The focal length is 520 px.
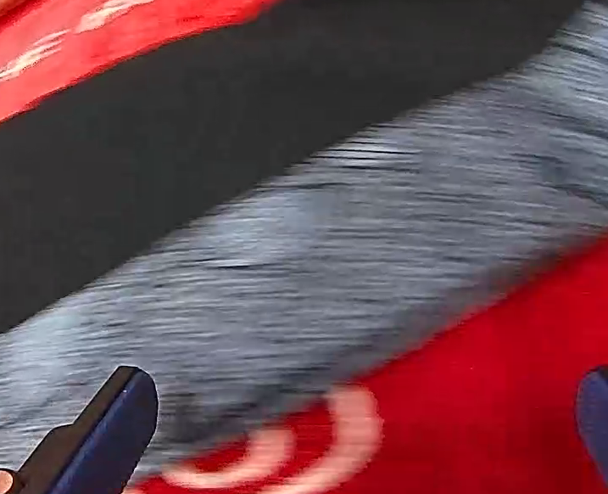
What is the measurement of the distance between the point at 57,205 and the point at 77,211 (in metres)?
0.01

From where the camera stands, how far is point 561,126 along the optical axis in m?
0.13

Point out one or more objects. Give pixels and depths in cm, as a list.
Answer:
- pants (227, 190): 15.5 cm

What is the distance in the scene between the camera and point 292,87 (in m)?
0.16

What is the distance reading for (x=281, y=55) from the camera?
17.1 centimetres

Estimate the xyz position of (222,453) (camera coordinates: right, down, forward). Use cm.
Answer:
(-2.3, 5.6, 13.4)

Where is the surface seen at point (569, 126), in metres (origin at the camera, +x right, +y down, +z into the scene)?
(0.076, -0.035, 0.133)

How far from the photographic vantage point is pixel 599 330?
0.12 m

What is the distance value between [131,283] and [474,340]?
10.0 centimetres

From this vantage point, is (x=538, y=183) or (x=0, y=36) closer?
(x=538, y=183)

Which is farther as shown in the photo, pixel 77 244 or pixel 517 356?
pixel 77 244

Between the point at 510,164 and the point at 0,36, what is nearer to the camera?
the point at 510,164

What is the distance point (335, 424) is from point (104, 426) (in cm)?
6.1

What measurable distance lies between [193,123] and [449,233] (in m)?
0.09

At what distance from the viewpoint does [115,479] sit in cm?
9.2

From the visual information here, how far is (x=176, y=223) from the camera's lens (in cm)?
15.6

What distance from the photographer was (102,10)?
0.954 feet

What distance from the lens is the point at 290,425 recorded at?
13.3 centimetres
